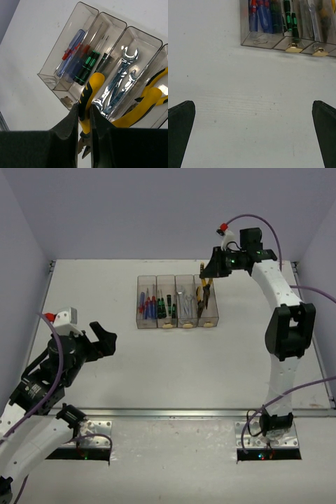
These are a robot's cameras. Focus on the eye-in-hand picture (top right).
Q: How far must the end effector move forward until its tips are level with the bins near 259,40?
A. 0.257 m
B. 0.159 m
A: A.
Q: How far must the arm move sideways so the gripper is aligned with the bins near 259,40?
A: Right by 0.004 m
